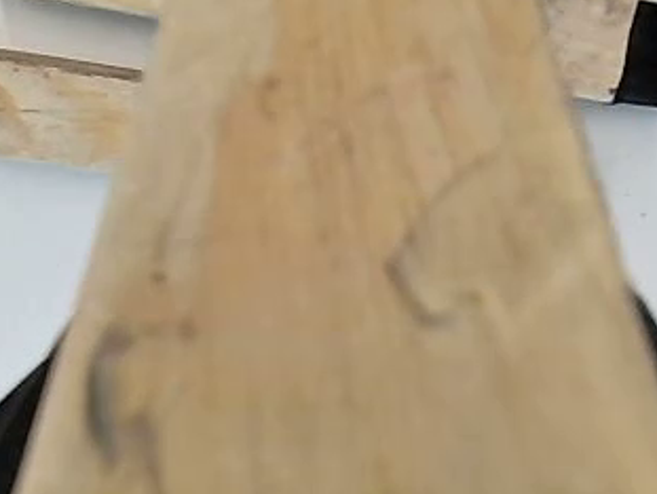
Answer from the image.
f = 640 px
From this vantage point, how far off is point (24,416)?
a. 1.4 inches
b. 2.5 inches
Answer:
b.
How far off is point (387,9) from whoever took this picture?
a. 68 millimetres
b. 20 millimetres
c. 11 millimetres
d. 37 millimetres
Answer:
a.
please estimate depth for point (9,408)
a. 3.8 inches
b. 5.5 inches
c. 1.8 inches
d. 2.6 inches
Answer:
d.
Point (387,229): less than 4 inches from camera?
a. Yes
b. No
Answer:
a.
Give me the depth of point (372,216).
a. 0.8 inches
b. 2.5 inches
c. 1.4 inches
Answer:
b.
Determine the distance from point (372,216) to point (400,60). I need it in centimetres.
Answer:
1.8 centimetres
